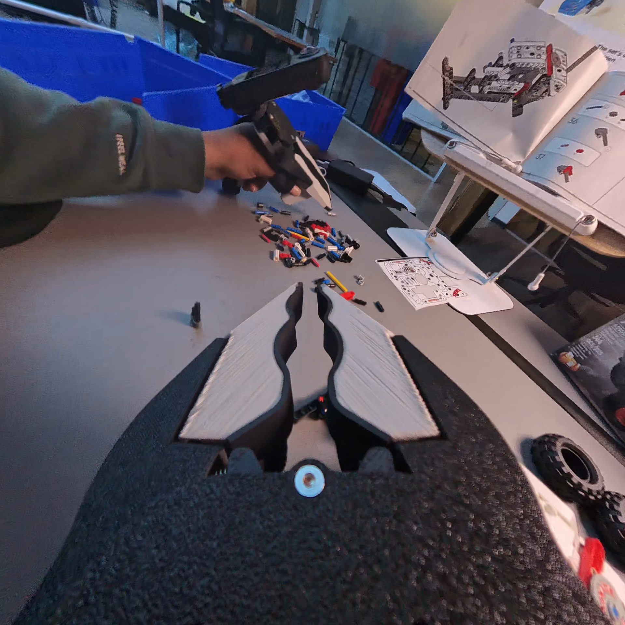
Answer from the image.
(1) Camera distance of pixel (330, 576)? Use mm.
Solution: about 40 millimeters
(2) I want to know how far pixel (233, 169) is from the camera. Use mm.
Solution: about 340 millimeters
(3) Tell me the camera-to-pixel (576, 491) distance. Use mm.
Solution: about 226 millimeters
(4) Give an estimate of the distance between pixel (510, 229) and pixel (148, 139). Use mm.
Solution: about 4116 millimeters
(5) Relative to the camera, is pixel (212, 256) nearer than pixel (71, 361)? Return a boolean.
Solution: false
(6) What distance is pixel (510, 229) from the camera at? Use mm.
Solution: about 3295 millimeters
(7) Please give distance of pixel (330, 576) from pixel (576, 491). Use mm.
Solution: about 313 millimeters
